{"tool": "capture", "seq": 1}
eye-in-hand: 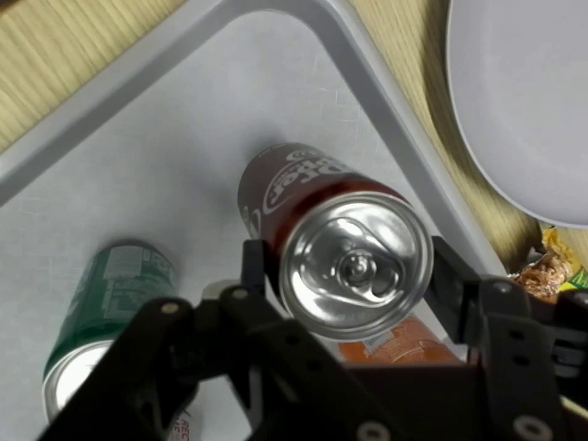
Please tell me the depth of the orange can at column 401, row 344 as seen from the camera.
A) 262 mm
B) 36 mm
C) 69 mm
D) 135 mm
A

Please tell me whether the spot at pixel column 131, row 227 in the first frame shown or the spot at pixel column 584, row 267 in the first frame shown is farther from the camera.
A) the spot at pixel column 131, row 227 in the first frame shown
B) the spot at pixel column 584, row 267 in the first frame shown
B

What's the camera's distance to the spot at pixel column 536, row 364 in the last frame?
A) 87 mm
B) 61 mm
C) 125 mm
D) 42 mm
A

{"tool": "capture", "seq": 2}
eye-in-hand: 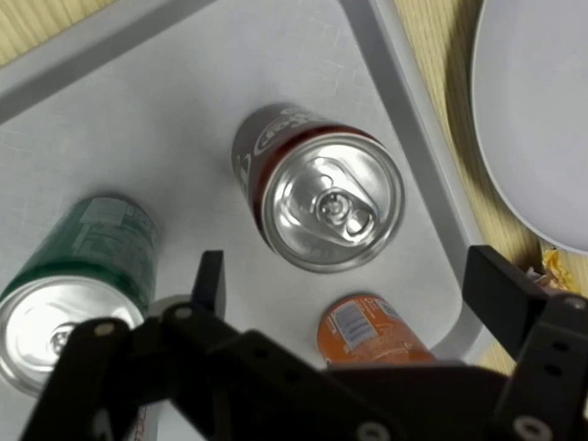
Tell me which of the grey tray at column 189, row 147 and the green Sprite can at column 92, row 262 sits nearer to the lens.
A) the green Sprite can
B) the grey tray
A

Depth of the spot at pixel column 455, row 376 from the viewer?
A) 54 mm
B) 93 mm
B

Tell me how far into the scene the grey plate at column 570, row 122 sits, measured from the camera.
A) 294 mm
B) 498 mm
A

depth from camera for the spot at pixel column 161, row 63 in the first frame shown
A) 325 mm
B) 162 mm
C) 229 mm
C

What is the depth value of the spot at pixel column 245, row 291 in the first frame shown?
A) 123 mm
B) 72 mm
A

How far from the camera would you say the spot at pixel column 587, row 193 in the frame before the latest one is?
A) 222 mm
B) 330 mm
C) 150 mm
B

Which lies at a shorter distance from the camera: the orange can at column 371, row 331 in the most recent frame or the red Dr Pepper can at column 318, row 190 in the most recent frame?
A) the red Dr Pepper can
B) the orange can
A

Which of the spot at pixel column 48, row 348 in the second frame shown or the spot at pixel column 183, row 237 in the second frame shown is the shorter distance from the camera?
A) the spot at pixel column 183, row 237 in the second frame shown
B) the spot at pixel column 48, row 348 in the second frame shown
B

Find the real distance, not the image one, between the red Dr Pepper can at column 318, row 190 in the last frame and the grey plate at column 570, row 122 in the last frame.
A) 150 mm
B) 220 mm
B

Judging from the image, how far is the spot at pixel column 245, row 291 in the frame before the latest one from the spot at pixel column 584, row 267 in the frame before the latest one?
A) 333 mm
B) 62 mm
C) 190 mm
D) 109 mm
A

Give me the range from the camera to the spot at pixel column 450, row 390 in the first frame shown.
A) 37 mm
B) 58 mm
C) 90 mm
C

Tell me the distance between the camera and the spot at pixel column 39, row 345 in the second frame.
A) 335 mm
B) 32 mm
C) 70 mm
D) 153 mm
D

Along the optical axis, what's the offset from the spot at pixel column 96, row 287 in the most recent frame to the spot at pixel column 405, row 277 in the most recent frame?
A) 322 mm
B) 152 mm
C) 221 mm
B

